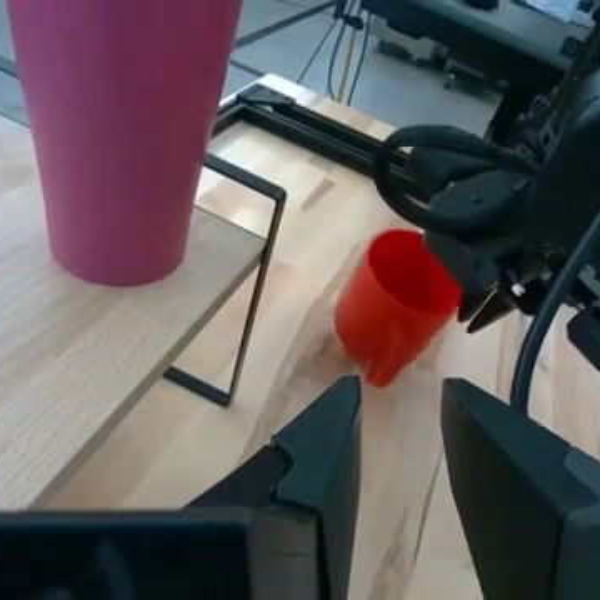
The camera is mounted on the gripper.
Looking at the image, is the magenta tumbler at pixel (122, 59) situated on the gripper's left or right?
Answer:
left
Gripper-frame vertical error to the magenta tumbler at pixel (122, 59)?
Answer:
Up: 7.0 cm
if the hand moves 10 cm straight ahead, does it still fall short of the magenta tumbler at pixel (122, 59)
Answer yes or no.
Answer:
No
